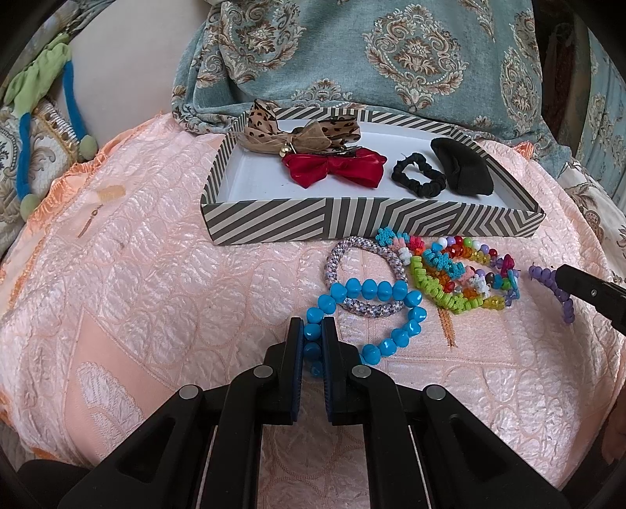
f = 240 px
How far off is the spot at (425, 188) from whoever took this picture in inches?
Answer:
8.1 inches
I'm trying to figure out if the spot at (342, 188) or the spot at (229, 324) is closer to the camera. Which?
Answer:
the spot at (229, 324)
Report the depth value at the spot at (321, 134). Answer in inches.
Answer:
8.1 inches
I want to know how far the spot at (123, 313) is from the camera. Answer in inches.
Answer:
4.6 inches
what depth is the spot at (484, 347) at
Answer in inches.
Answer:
4.5 inches
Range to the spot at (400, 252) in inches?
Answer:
6.2 inches
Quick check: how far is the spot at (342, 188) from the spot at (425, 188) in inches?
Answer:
3.2 inches
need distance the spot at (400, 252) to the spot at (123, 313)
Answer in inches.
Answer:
7.5 inches
